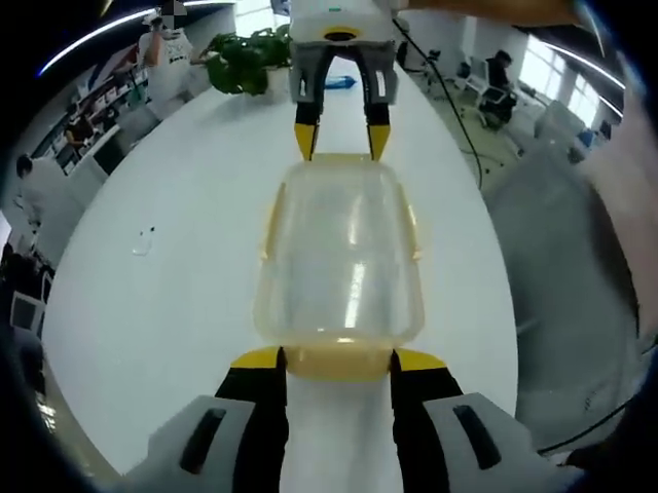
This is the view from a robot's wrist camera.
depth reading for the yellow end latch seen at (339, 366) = 112 millimetres.
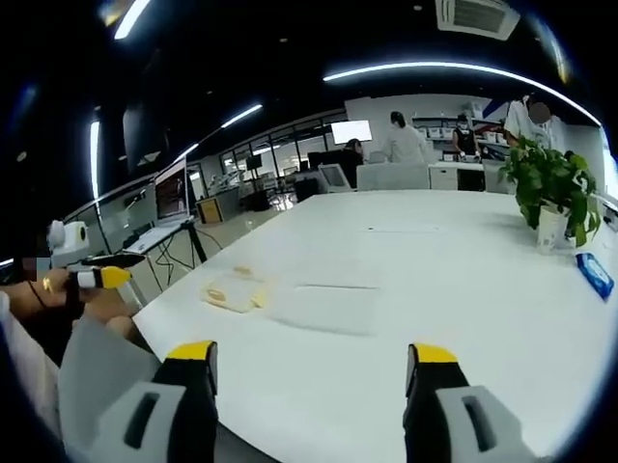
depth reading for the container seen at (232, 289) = 438 millimetres.
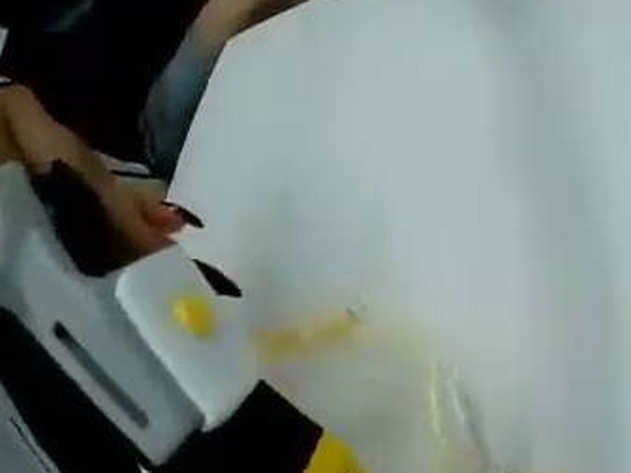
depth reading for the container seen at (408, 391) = 172 millimetres.
